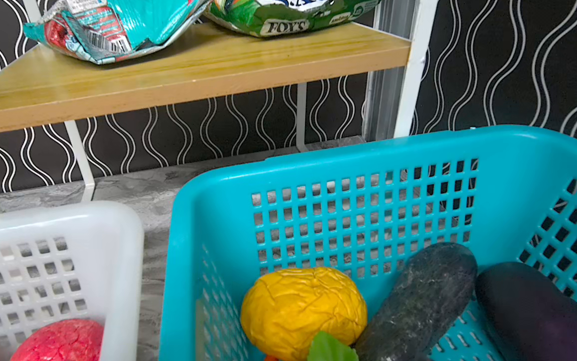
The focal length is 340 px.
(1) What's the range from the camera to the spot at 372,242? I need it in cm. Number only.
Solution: 24.8
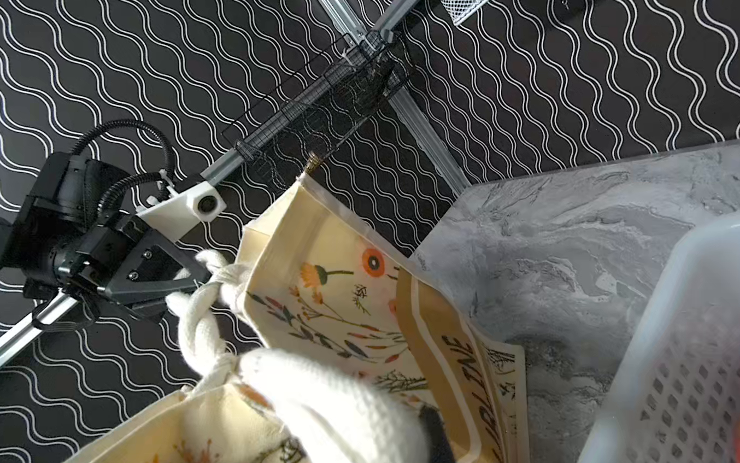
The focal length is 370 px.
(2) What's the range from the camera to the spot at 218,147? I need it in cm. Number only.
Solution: 73.5
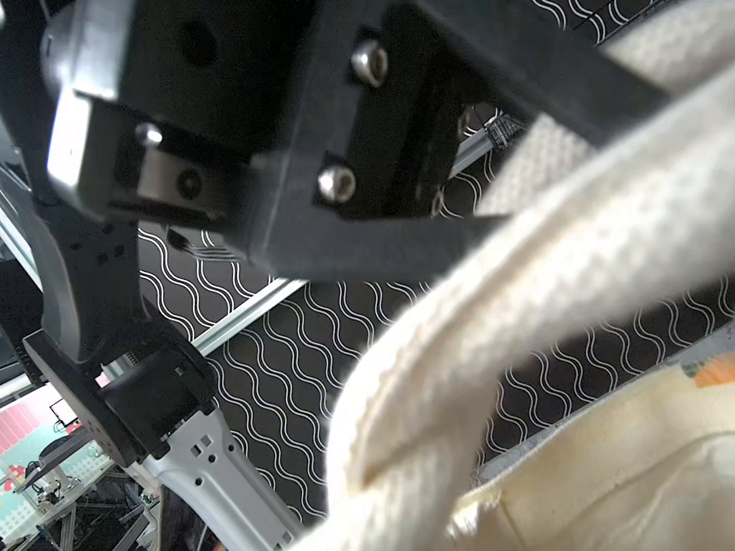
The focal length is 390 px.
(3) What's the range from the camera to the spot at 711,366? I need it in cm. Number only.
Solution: 19.1
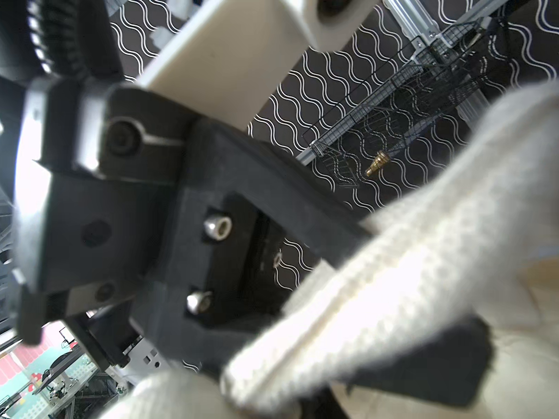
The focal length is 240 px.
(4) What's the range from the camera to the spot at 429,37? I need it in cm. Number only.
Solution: 57.0
